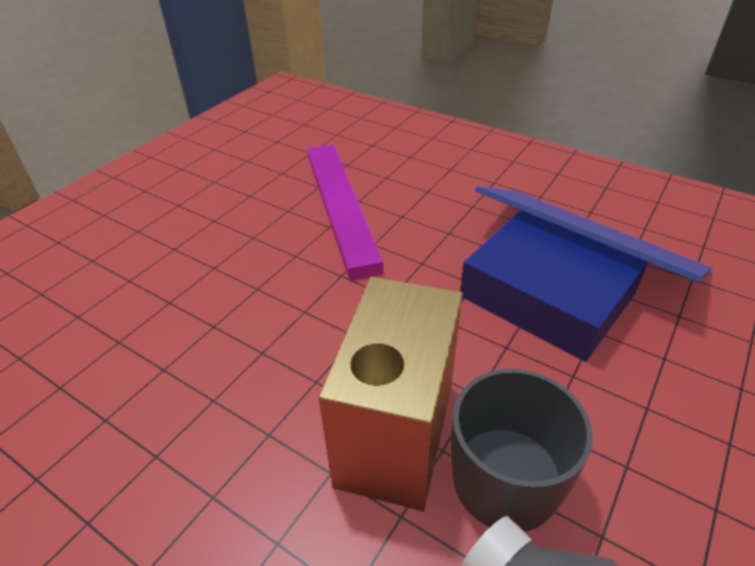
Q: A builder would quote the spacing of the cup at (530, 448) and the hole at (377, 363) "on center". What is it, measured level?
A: 6.7 cm
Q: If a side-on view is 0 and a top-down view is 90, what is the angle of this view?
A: 43 deg
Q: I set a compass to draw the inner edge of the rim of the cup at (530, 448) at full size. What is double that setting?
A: 5.7 cm
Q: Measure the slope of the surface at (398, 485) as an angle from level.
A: 90 deg
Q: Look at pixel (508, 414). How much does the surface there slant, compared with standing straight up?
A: 5 deg
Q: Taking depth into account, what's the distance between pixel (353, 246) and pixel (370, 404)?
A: 19.8 cm
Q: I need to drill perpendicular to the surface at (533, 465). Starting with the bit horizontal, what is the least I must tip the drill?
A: 90 deg
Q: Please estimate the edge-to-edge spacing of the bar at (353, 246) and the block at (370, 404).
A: 8.4 cm
